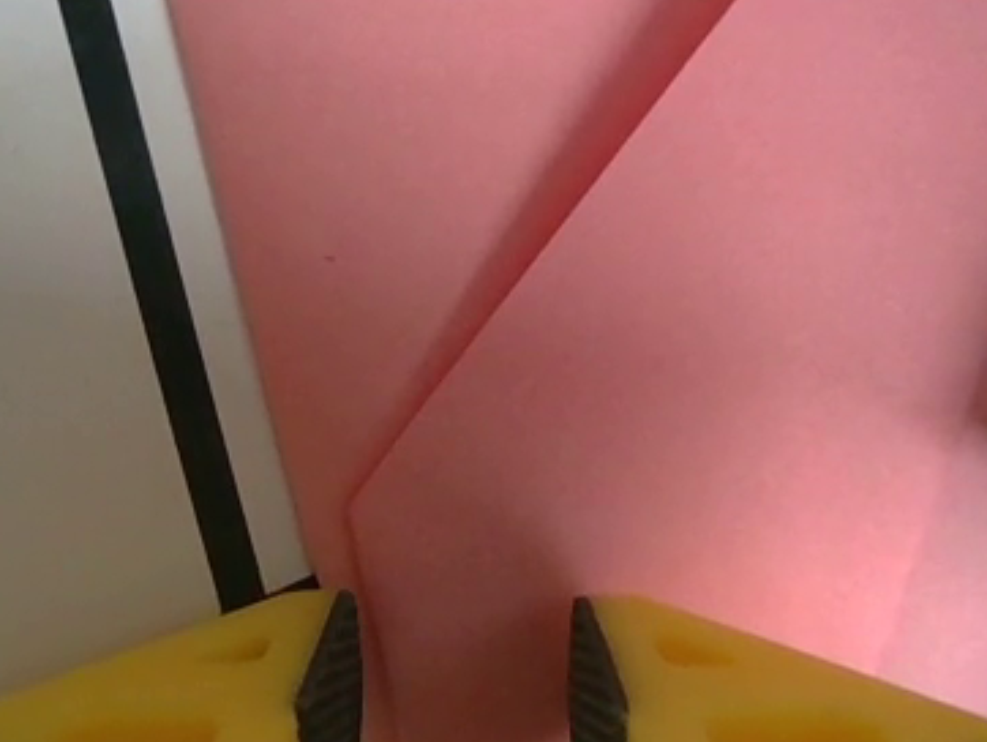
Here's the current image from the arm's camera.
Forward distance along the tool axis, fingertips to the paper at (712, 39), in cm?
3.2

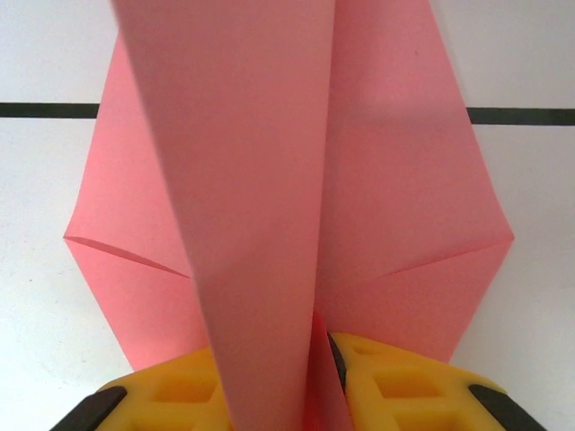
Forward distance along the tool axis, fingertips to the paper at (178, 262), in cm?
0.9

